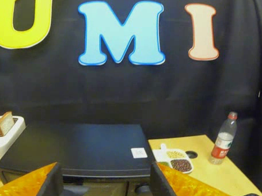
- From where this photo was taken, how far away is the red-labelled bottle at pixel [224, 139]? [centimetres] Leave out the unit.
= 56.9
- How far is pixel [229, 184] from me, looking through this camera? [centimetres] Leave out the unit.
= 47.3
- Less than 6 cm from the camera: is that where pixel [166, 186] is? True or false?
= False.
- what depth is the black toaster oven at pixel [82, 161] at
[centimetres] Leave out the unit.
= 34.7
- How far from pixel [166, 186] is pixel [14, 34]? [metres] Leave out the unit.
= 0.797
